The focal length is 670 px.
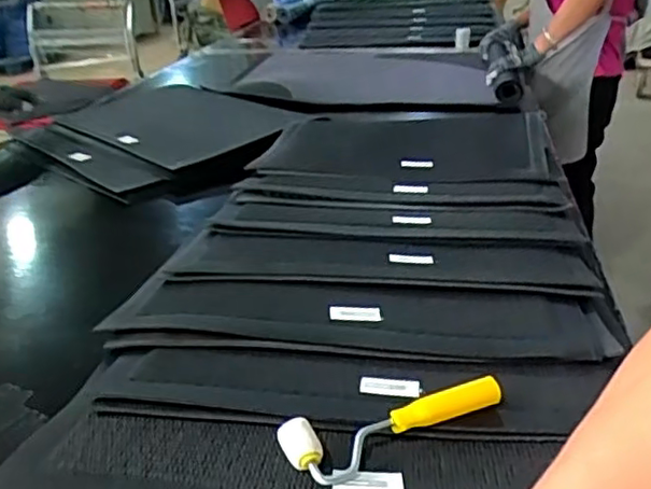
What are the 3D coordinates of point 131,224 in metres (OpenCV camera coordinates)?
(-0.301, -0.031, 1.040)

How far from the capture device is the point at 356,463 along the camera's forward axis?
0.486 meters

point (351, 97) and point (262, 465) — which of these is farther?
point (351, 97)

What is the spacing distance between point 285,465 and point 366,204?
0.504m

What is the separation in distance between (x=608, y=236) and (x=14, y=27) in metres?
2.168

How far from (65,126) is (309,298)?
835 millimetres

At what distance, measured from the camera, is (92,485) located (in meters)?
0.463

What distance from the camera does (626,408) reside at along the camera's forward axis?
33.1 centimetres

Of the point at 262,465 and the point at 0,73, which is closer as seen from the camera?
the point at 262,465

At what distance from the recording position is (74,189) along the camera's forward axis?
3.698ft

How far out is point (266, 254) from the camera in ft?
2.570

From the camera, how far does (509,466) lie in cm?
49.1

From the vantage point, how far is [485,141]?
1104 mm

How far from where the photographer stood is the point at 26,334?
2.521ft

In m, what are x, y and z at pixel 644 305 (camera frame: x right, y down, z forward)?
(0.970, 0.185, 2.040)

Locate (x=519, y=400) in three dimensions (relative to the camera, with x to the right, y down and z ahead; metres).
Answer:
(0.158, 0.127, 0.546)

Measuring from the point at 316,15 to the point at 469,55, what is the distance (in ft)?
1.775

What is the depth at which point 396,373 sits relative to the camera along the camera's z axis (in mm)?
594

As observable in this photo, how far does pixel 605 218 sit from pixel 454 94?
38.27 inches

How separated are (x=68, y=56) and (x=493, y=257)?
208.6cm

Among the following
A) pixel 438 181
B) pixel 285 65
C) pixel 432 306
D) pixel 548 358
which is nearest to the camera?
pixel 548 358

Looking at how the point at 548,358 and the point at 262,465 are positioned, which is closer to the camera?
the point at 262,465

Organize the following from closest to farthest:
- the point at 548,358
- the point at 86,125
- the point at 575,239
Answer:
the point at 548,358
the point at 575,239
the point at 86,125
